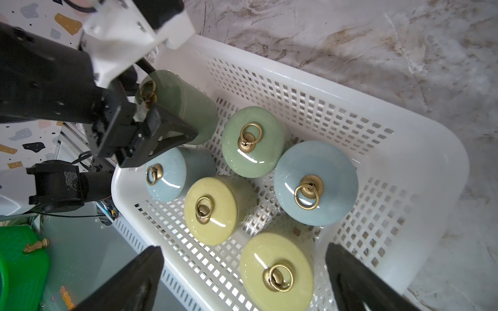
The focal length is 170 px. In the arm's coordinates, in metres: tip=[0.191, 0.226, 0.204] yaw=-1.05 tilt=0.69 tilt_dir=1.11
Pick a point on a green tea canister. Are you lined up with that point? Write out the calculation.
Green tea canister: at (186, 105)
Spot straight below the gripper: (284, 214)
Offset right in the image ≈ -0.097 m
Offset up in the image ≈ 0.110 m
Image right, in the arm's axes = (cos(yaw), sin(yaw)) = (cos(-1.05), sin(-1.05)) = (0.498, -0.867)
Image up, in the arm's axes = (-sin(yaw), cos(yaw)) = (0.867, 0.498)
Move = offset right · image right + offset up · image up = -0.097 · (0.498, -0.867) + 0.110 · (0.867, 0.498) = (0.047, 0.139) m
New position = tip + move = (0.191, 0.226) + (0.047, 0.139) = (0.238, 0.365) m
Distance to move = √(0.047² + 0.139²) = 0.147 m
Lined up (within 0.02 m)? 0.147 ≥ 0.02, so no
